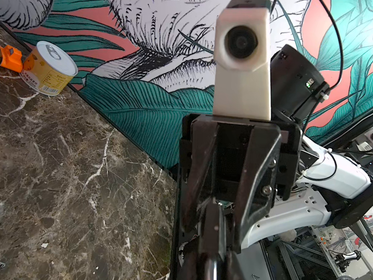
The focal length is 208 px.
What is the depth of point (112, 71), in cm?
56.0
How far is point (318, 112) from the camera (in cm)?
67.7
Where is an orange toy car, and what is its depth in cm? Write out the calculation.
Position in the image: (9, 57)
Opposite edges: (10, 45), (10, 69)
Span in pixels = 69 - 45 = 24 px
Physical span ≈ 4.2 cm
Distance from the camera = focal length × physical span / span in pixels = 208 × 4.2 / 24 = 36.4 cm
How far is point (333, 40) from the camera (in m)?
0.566
